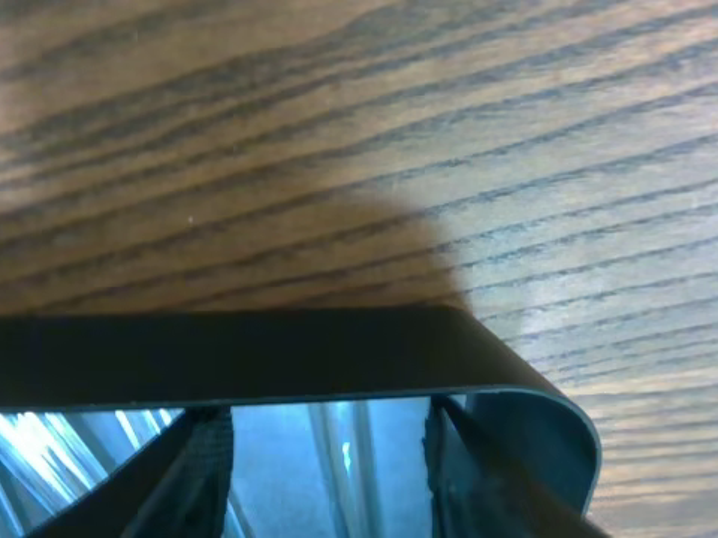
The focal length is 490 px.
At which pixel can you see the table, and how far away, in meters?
(301, 254), 0.117 meters

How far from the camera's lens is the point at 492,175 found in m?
0.116

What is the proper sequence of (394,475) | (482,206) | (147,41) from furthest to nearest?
(394,475) > (482,206) > (147,41)

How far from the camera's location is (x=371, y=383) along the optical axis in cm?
8.4

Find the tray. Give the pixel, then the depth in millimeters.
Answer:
(151, 359), 92 millimeters

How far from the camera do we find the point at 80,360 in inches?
3.59

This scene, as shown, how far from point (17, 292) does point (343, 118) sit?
0.290 ft

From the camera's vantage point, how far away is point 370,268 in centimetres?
12.1

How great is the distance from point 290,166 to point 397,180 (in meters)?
0.024

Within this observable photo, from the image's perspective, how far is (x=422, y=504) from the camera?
0.151 metres

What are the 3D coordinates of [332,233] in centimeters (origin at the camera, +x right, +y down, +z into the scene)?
(-0.6, -0.8, 11.6)

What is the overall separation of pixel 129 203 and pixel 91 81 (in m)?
0.026

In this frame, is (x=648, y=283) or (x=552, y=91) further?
(x=648, y=283)

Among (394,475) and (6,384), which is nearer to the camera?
(6,384)

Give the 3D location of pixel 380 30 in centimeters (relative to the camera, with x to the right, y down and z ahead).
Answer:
(0.4, -5.0, 10.2)

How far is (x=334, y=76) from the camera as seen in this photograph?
4.07 inches

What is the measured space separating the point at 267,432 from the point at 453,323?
6.1 cm

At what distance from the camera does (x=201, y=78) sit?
100 millimetres

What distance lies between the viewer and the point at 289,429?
0.134 meters
